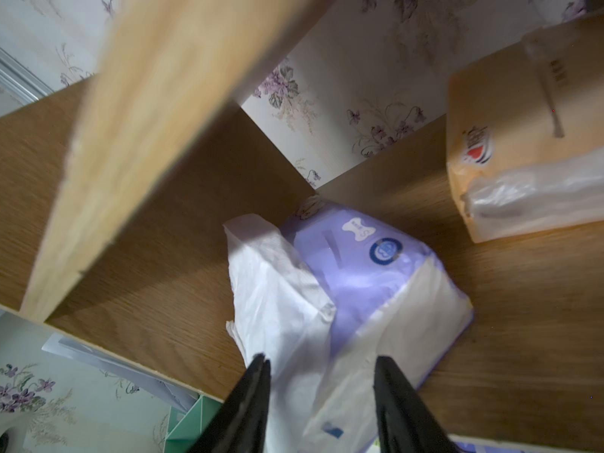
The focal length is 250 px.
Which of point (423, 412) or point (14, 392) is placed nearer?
point (423, 412)

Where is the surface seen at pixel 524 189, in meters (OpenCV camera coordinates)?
(0.106, -0.016, 0.115)

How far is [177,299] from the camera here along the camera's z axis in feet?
0.654

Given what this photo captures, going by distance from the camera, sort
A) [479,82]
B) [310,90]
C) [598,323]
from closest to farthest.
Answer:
1. [598,323]
2. [479,82]
3. [310,90]

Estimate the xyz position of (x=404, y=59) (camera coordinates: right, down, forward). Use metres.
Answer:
(0.135, -0.203, 0.323)

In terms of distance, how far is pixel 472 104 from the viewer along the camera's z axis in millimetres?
148

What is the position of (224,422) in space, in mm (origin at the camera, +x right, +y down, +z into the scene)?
(-18, 44, 62)

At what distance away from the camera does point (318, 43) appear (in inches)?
13.53

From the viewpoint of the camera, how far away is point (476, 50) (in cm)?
29.4

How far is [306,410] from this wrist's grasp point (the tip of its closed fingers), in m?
0.018

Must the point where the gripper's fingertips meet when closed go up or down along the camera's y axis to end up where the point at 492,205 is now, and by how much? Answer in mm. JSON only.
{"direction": "up", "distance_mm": 60}

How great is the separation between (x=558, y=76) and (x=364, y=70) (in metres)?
0.272

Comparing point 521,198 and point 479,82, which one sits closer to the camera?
point 521,198

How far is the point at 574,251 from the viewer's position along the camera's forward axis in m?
0.112

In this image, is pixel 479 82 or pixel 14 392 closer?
pixel 479 82

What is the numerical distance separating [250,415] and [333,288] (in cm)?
5.9

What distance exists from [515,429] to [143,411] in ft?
2.247

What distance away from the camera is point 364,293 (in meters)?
0.107

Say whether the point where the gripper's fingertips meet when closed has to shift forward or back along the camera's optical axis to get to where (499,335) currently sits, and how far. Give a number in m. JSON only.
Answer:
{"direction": "forward", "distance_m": 0.019}

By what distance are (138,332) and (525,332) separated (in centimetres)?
22.2

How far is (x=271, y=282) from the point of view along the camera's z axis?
125 mm

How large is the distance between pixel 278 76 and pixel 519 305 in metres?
0.396

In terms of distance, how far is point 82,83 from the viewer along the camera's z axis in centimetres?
19.9

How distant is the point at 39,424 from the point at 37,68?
616mm

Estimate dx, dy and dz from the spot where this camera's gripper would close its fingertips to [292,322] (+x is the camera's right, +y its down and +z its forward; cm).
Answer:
(-0.9, -1.3, 1.3)

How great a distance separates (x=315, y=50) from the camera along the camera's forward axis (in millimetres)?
349

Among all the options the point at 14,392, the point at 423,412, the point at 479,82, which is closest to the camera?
the point at 423,412
